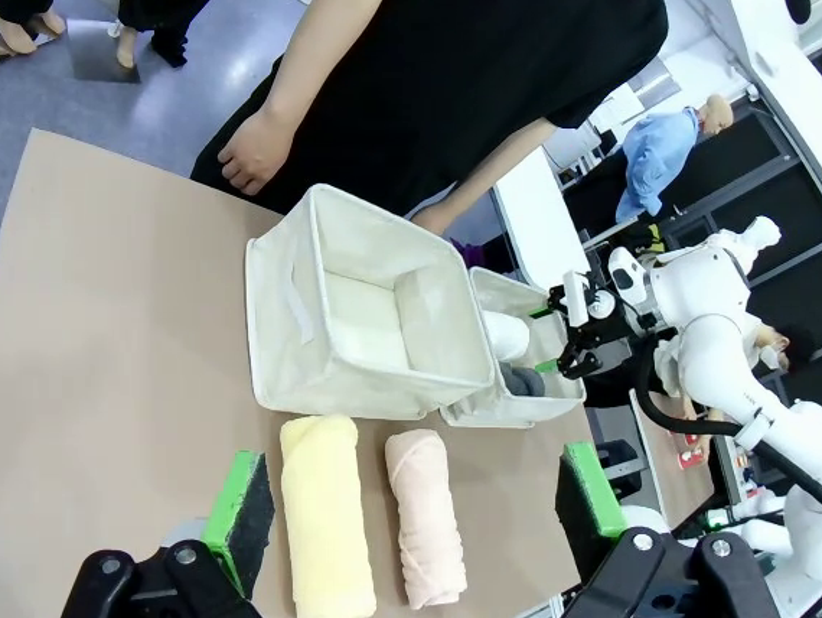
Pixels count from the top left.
Relative to the photo, should the pale pink towel at [416, 454] be pushed down or up so it arrives at the yellow towel at [332, 576]? down
Hey, can you tell me if the pale pink towel at [416, 454] is narrower than 0.05 metres? Yes or no? No.
